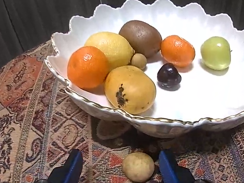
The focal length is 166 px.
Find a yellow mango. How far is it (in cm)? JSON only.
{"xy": [130, 89], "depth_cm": 13.8}
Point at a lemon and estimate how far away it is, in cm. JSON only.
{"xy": [109, 46], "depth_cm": 18.2}
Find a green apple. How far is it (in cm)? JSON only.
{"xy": [215, 52], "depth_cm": 18.2}
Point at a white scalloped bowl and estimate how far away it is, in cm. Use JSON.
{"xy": [176, 10], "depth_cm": 25.9}
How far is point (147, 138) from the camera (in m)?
0.161
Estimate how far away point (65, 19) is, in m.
0.589
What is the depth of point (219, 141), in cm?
14.8
